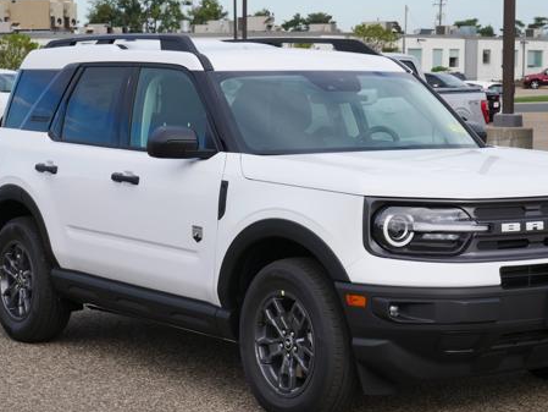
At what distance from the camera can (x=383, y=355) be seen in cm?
546

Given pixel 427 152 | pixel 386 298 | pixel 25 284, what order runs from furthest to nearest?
pixel 25 284
pixel 427 152
pixel 386 298

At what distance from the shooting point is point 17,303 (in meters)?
7.99

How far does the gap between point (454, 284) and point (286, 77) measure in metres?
1.86

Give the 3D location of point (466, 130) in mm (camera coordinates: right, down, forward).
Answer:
(1073, -421, 7193)

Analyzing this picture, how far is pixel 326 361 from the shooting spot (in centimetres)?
560

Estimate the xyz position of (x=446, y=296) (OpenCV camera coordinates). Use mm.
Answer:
(709, 372, 5321)

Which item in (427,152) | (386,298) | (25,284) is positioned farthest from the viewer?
(25,284)

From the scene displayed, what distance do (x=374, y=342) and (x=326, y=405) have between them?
43 cm

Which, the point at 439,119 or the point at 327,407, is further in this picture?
the point at 439,119

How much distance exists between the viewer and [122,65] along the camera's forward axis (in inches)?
286

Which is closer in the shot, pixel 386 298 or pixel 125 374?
pixel 386 298

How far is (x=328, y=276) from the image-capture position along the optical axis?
572 cm

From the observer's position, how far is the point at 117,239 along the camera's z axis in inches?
276

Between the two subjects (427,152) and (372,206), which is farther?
(427,152)

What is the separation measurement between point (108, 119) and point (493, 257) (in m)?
2.72

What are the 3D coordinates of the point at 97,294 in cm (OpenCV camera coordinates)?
(-98, 49, 718)

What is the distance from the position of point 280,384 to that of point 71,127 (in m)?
2.39

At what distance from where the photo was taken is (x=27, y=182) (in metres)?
7.79

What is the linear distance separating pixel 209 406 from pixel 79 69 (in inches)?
93.6

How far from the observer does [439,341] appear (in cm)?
540

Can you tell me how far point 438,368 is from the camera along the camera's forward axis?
5533 mm

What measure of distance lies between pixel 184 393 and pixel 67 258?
4.28 feet
